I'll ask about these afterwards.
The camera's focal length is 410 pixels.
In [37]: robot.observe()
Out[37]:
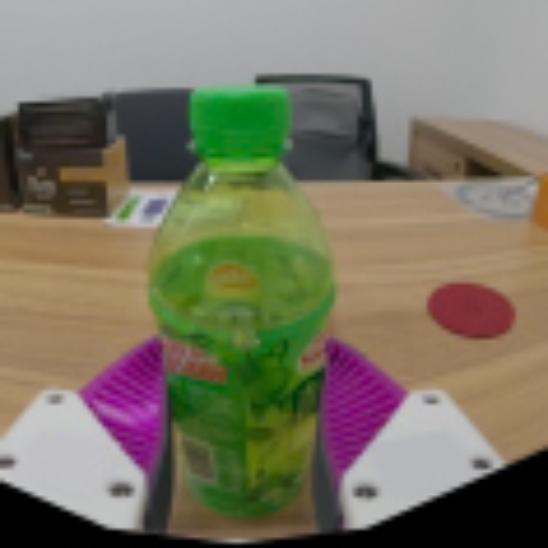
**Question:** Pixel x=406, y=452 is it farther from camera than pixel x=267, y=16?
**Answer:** no

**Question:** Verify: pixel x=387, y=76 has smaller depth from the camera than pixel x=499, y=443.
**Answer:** no

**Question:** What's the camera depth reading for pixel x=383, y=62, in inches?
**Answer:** 61.1 inches

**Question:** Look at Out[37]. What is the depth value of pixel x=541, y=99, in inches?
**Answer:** 45.1 inches

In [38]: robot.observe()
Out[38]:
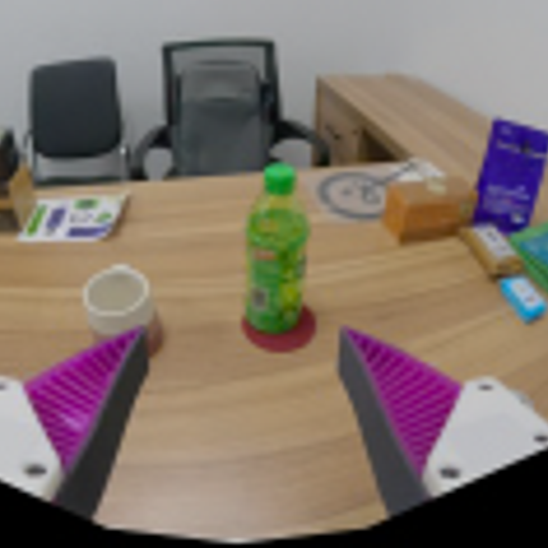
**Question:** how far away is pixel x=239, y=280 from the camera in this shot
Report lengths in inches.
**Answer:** 21.6 inches

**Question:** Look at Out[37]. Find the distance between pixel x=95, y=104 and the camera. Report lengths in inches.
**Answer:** 17.3 inches

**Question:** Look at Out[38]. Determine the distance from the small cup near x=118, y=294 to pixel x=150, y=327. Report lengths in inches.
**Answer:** 2.4 inches

